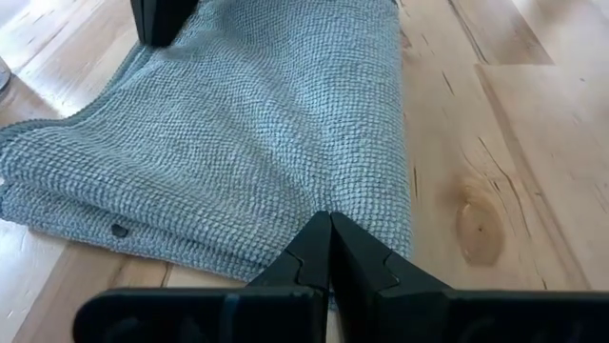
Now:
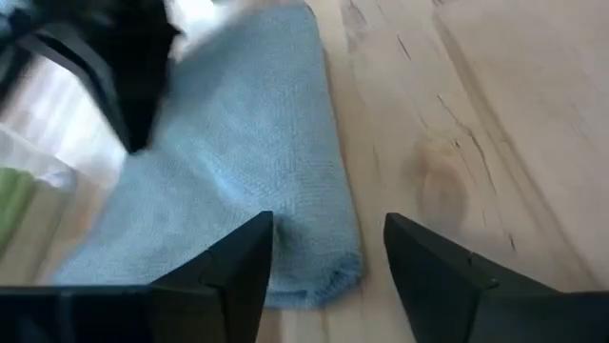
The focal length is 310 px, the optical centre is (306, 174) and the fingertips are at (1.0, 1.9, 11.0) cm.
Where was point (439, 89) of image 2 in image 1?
[480, 130]
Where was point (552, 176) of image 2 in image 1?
[581, 236]
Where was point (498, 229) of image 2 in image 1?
[532, 272]
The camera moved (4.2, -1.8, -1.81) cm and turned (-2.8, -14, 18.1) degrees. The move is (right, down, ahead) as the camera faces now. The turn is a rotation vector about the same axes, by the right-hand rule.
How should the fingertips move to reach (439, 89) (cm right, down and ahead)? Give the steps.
Match in image 1: (480, 130)
Lens distortion: small
Without the rotation = (480, 130) rotated by (2.8, 14, -18.1) degrees = (568, 29)
Disparity in x = 568 − 439 = 129 px
Pixels from centre = 568 − 306 = 262 px
Depth = (focal length × move right − pixels from centre × move ahead) / disparity = (310 × 4.2 − 262 × (-1.81)) / 129 = (1302 − (-474.22)) / 129 = 1776.22 / 129 = 13.8 cm
Right of the camera = (x − centre x) × depth / focal length = (439 − 306) × 13.8 / 310 = 5.9 cm
Down from the camera = (y − centre y) × depth / focal length = (89 − 174) × 13.8 / 310 = -3.8 cm
From the fingertips = (right, down, depth) − fingertips = (5.9, -3.8, 13.8) − (1.0, 1.9, 11.0) = (4.9, -5.7, 2.8) cm
Between the fingers? no
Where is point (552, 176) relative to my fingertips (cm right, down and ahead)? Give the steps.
Match in image 1: (581, 236)
Lens distortion: small
Without the rotation = (581, 236) rotated by (2.8, 14, -18.1) degrees = (763, 107)
Disparity in x = 763 − 552 = 211 px
Pixels from centre = 763 − 306 = 457 px
Depth = (focal length × move right − pixels from centre × move ahead) / disparity = (310 × 4.2 − 457 × (-1.81)) / 211 = (1302 − (-827.17)) / 211 = 2129.17 / 211 = 10.1 cm
Right of the camera = (x − centre x) × depth / focal length = (552 − 306) × 10.1 / 310 = 8.0 cm
Down from the camera = (y − centre y) × depth / focal length = (176 − 174) × 10.1 / 310 = 0.1 cm
From the fingertips = (right, down, depth) − fingertips = (8.0, 0.1, 10.1) − (1.0, 1.9, 11.0) = (7.0, -1.8, -0.9) cm
Between the fingers? no
